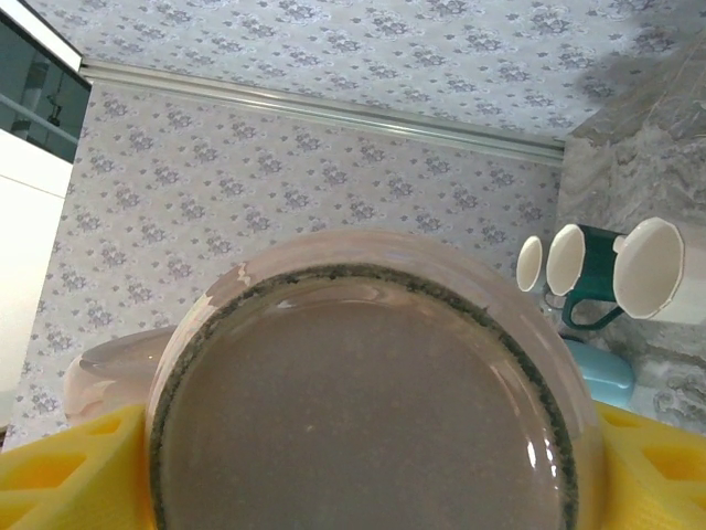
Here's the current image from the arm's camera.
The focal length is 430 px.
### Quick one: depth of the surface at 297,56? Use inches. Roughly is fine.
28 inches

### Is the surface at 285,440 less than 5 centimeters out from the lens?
No

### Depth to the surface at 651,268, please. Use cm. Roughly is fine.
37 centimeters

